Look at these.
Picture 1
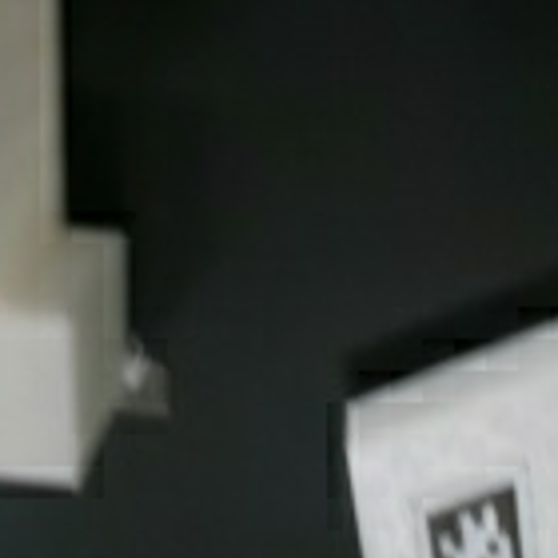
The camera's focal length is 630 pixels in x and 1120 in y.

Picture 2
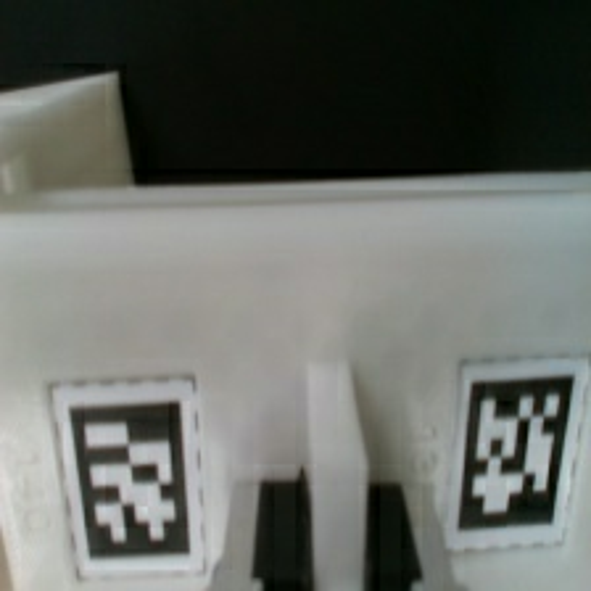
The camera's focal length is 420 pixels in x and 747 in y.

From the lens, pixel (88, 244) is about 6.7 centimeters away.
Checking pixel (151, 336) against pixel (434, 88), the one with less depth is pixel (151, 336).
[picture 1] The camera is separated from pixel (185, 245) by 14.4 centimeters.
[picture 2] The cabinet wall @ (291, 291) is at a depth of 7.0 centimeters.
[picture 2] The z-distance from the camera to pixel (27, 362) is 7.1 centimeters.
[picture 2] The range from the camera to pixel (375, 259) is 6.9 centimeters.
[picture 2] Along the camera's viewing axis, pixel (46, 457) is 7.6 centimeters out.
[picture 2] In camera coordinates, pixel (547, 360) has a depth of 7.4 centimeters.
